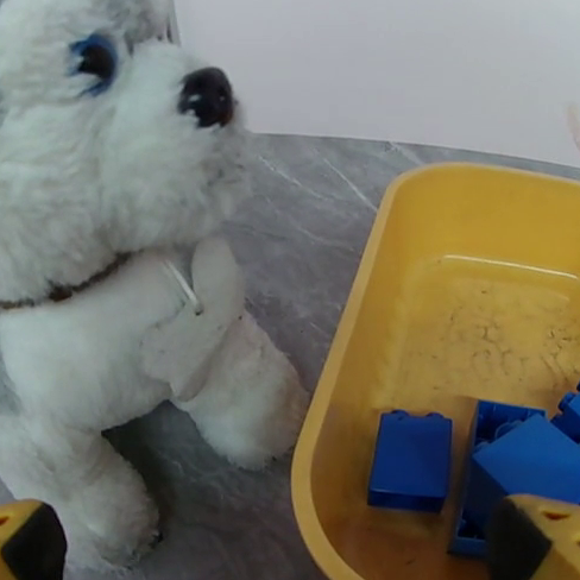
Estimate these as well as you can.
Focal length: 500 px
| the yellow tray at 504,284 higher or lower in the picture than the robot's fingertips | higher |
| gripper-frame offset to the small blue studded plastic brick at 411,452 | right: 0.053 m, down: 0.063 m, forward: 0.080 m |
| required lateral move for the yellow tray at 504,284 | right |
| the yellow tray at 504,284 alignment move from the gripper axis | right: 0.136 m, down: 0.043 m |
